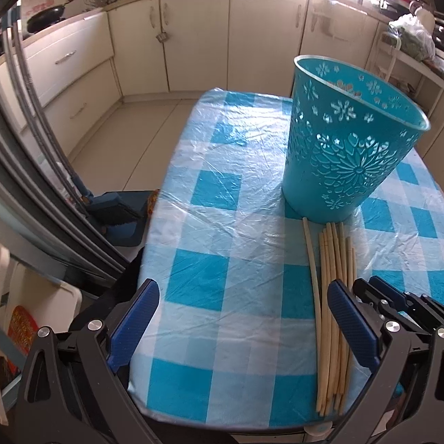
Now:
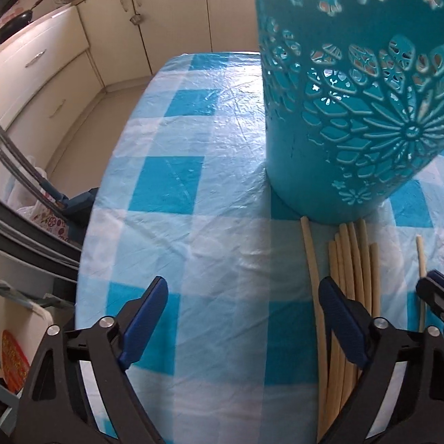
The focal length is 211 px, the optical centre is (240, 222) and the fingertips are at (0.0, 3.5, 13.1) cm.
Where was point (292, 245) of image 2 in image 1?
[297, 233]
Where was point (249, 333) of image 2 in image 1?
[271, 282]
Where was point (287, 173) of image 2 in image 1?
[296, 191]
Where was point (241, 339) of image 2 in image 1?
[267, 285]
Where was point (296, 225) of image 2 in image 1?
[299, 222]
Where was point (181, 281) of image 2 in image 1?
[230, 249]
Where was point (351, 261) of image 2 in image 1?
[333, 245]
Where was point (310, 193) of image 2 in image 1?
[309, 201]
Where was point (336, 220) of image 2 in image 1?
[324, 220]
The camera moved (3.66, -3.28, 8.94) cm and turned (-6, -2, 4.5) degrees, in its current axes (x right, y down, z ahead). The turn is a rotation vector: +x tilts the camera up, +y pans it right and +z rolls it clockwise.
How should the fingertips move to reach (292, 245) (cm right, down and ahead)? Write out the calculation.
Same point in image 1: (297, 233)
Lens distortion: small
With the camera's turn undone = (297, 233) rotated by (6, 2, -4.5) degrees = (305, 206)
Shift in y = 206 - 245 = -39 px
Pixels from centre = 206 - 222 = -16 px
Depth = (focal length · move down - pixels from centre · move ahead) / shift = (211 · (-3.28) - (-16) · 8.94) / (-39) = (-692.08 - (-143.04)) / (-39) = -549.04 / (-39) = 14.1 cm
Right of the camera = (x - centre x) · depth / focal length = (292 - 240) · 14.1 / 211 = 3.5 cm
Down from the camera = (y - centre y) · depth / focal length = (245 - 222) · 14.1 / 211 = 1.5 cm
Offset = (right, down, depth) - fingertips = (3.5, 1.5, 14.1) - (0.0, 3.5, 13.1) = (3.5, -2.0, 1.0) cm
Would closing now pinch that exact spot? maybe
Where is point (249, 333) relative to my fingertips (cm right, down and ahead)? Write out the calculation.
Same point in image 1: (271, 282)
Lens distortion: too large to triangulate
Estimated depth ≈ 11.6 cm
Right of the camera ≈ 0.5 cm
Down from the camera ≈ 6.8 cm
Offset = (right, down, depth) - fingertips = (0.5, 6.8, 11.6) - (0.0, 3.5, 13.1) = (0.5, 3.3, -1.5) cm
Would closing now pinch that exact spot? no
